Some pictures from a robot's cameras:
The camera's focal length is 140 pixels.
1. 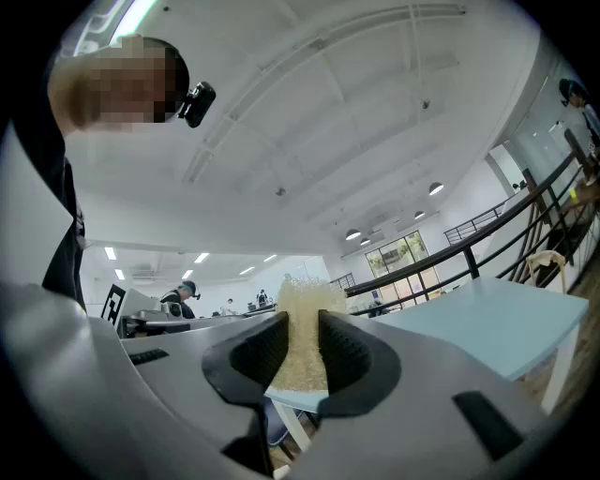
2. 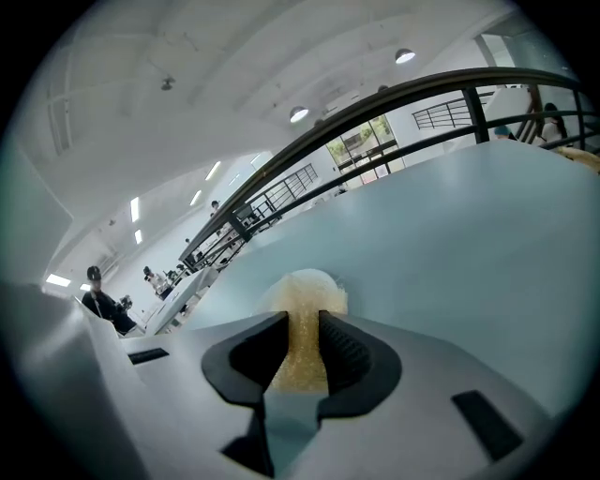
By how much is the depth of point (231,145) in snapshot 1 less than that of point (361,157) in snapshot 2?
3.54 meters.
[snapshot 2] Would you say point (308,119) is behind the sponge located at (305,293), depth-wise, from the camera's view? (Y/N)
Y.
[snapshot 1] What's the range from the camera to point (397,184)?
4.35 meters.
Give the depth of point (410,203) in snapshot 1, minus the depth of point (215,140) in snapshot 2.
3.06 meters.
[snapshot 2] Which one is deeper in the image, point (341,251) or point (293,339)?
Point (341,251).
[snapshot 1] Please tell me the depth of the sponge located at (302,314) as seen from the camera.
0.10 meters.
